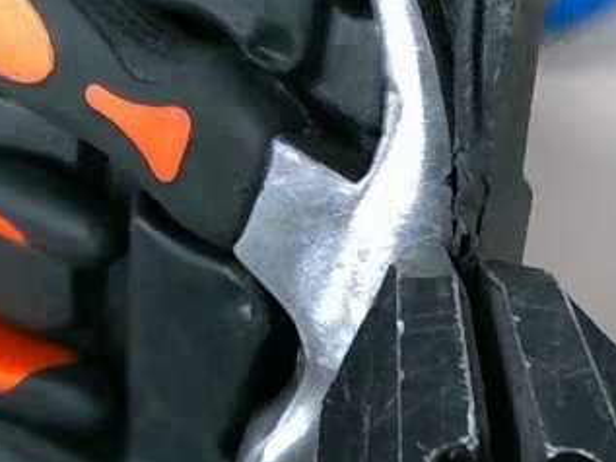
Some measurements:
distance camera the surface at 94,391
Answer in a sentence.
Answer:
The surface at 94,391 sits about 16.8 centimetres away.
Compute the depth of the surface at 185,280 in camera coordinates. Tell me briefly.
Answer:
Looks like 14.1 centimetres.
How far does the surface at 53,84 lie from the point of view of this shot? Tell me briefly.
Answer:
Maybe 13.0 centimetres.
